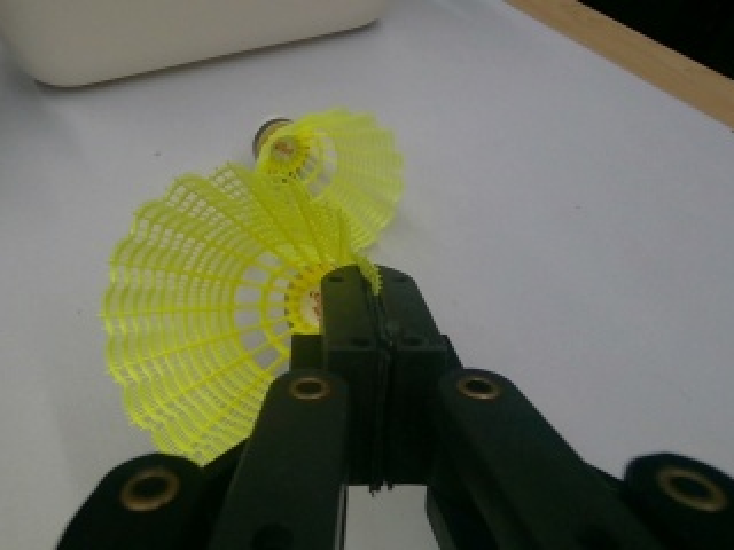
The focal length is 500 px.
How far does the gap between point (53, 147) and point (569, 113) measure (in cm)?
28.6

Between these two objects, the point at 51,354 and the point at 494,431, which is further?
the point at 51,354

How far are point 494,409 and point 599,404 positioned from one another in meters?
0.134

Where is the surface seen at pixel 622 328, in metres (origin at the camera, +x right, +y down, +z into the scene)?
(0.100, 0.021, 0.205)

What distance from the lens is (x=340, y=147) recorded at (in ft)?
0.694

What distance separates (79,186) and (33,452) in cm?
13.0

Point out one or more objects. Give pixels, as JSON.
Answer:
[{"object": "held shuttlecock", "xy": [202, 344]}]

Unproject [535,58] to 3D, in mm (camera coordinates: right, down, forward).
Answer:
(110, -144, 340)

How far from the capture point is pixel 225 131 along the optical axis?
0.262 metres

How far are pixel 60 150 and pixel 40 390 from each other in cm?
13.9

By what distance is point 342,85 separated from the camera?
30.0cm

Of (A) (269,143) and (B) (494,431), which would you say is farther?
(A) (269,143)

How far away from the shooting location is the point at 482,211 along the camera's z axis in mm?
240

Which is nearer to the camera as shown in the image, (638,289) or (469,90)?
(638,289)

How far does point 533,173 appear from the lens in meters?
0.263

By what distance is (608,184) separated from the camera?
0.262 m

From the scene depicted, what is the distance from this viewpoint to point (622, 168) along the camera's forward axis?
0.272 m

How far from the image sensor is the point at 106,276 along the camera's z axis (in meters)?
0.195
